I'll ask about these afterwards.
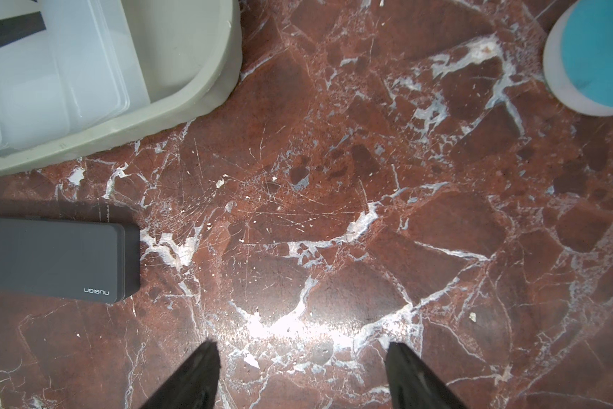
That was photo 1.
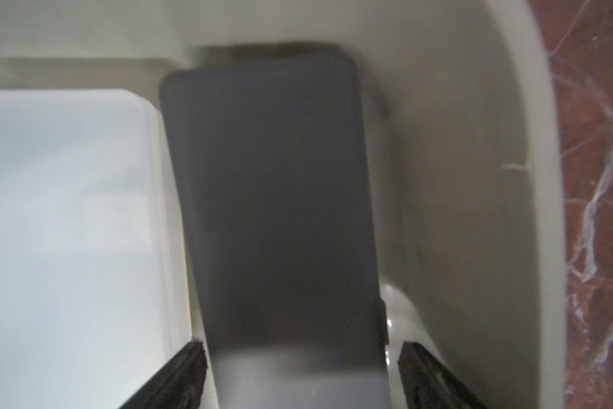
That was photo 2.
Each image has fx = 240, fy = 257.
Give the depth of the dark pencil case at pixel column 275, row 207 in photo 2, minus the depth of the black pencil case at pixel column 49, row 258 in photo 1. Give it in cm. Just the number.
-14.1
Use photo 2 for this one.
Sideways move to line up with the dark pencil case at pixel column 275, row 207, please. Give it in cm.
left: 1.0
